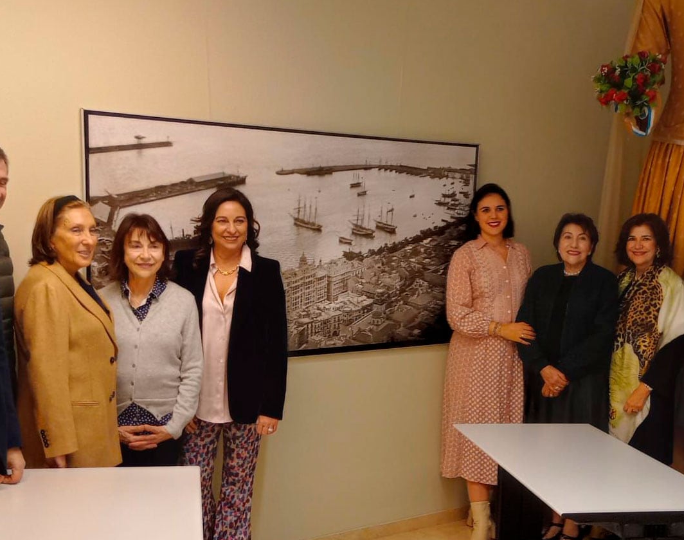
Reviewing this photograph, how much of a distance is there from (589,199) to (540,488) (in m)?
2.36

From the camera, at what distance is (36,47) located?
2.77 m

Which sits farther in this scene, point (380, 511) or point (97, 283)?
point (380, 511)

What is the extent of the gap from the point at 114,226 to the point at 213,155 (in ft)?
1.53

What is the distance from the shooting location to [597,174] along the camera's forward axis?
4308mm

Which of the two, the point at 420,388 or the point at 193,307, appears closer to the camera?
the point at 193,307

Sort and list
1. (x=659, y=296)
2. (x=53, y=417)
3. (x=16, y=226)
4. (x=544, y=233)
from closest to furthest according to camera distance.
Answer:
(x=53, y=417) < (x=16, y=226) < (x=659, y=296) < (x=544, y=233)

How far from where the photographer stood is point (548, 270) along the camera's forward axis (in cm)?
356

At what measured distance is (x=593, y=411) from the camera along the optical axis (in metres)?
3.43

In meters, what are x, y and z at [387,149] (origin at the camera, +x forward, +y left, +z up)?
(3.61, -0.20, 0.51)

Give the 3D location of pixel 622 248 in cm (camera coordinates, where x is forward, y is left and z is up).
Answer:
(356, -120, 9)

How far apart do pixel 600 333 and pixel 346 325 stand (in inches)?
41.8

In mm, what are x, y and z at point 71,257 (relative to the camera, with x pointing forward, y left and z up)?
(2421, 788, 36)

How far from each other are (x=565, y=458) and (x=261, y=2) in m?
2.02

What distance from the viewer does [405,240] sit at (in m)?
3.70

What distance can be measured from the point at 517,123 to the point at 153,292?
6.94 feet

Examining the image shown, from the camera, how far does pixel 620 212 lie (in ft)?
13.6

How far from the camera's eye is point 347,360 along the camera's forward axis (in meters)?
3.58

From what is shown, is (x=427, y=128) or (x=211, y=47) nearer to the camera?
(x=211, y=47)

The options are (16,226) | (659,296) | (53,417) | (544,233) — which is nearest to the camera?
(53,417)

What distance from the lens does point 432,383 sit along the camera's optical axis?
3838 mm

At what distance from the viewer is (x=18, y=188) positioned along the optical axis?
9.04 ft

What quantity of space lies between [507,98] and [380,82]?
0.74m
